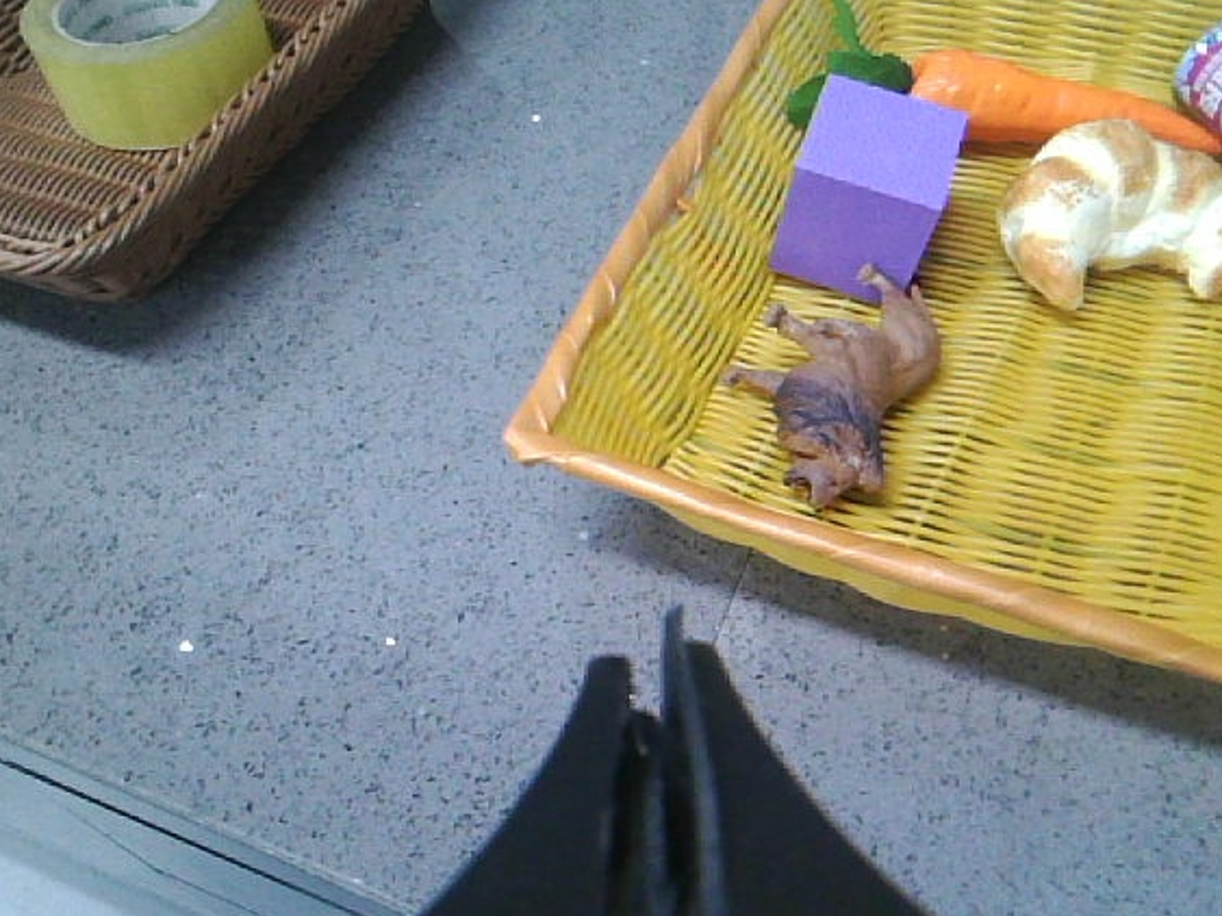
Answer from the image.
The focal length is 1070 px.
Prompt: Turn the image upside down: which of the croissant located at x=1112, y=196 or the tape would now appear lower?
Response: the tape

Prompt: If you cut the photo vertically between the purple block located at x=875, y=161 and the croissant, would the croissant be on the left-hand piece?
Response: no

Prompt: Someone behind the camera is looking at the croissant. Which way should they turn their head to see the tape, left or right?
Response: left

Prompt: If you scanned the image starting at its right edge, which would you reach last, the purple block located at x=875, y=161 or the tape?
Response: the tape

